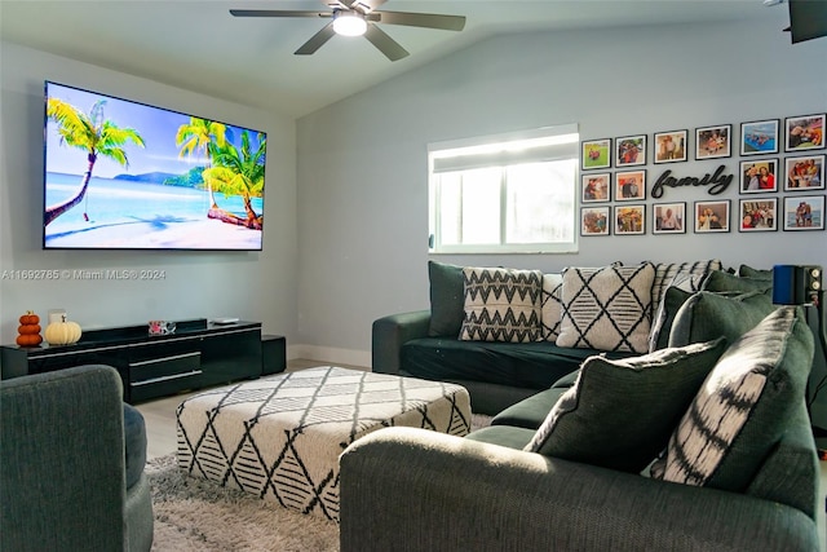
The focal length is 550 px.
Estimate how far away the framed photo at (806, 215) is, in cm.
329.1
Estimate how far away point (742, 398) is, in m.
0.859
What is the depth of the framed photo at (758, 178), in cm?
343.0
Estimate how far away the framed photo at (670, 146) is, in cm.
371.0
